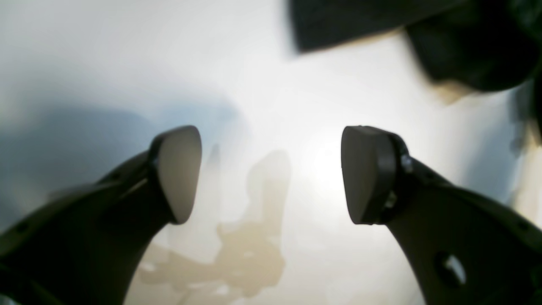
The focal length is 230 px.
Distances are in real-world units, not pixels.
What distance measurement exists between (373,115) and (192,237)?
0.502ft

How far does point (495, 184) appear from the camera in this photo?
0.714ft

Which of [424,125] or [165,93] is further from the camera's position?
[424,125]

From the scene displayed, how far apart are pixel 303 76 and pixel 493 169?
209mm

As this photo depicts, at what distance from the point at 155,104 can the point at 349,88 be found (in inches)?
5.03

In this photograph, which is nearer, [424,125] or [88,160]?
[88,160]

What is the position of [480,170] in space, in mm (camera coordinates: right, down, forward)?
(191, 14, 211)

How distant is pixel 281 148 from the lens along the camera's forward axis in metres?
0.155

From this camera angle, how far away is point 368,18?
0.523 ft

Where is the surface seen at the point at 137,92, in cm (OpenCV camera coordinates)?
(-7.7, -3.5, 12.8)

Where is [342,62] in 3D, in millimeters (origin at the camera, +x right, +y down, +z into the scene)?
(47, -65, 161)

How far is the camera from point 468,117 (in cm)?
20.0

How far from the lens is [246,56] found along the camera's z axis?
0.142m

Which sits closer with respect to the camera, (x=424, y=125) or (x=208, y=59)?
(x=208, y=59)

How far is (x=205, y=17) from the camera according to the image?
13.3cm

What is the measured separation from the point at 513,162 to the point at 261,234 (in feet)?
0.833

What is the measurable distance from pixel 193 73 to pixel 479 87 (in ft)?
0.738

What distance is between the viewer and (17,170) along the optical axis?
0.398ft

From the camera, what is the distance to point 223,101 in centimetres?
14.1

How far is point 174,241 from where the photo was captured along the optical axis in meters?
0.144

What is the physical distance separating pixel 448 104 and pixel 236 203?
19.2 cm
